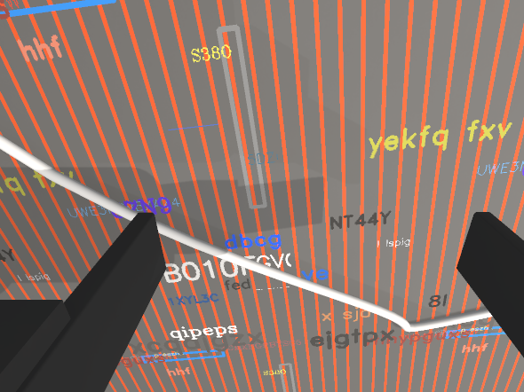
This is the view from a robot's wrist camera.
What's the straight-line gap from fingertip to the point at column 164, row 99? -> 3.2 in
Of the point at column 134, row 168 and the point at column 286, row 173, which is nearer to your fingertips? -> the point at column 286, row 173
